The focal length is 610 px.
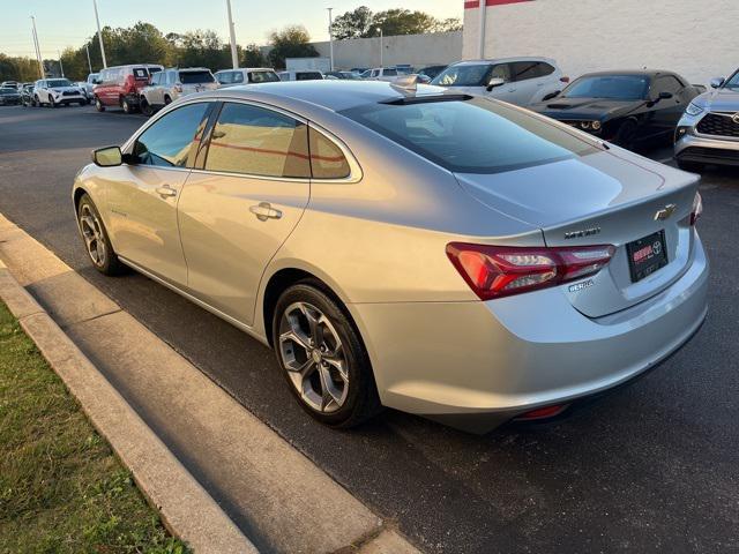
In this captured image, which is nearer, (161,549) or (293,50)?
(161,549)

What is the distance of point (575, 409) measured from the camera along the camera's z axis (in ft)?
7.76

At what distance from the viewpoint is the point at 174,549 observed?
86.5 inches

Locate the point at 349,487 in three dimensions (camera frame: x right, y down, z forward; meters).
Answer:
(-0.09, 0.92, 2.66)

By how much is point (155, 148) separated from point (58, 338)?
141cm

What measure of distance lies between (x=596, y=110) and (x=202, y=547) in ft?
28.4

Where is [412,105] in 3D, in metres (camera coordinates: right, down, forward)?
(0.23, -0.91, 3.25)

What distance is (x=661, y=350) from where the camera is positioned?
2.59 metres

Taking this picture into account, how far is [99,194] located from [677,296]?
4.13m

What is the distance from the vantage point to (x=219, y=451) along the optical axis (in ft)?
9.53

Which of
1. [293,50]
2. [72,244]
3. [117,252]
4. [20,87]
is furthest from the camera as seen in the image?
[293,50]

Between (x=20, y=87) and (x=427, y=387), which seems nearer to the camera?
(x=427, y=387)

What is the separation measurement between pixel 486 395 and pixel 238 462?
1240 mm

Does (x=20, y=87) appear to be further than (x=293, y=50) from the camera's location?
No

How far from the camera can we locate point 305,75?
2623 centimetres

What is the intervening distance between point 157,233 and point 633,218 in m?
2.93

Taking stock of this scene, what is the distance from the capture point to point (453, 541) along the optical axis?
7.67 feet

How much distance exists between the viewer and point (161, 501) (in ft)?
7.97

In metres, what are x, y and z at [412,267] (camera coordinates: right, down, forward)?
(0.17, -0.04, 2.36)

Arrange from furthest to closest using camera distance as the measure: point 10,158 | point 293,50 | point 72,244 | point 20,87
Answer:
point 293,50
point 20,87
point 10,158
point 72,244

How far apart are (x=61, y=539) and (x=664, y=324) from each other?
2.53 metres

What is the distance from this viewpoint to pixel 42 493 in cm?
251

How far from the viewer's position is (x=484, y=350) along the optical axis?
2.24 m
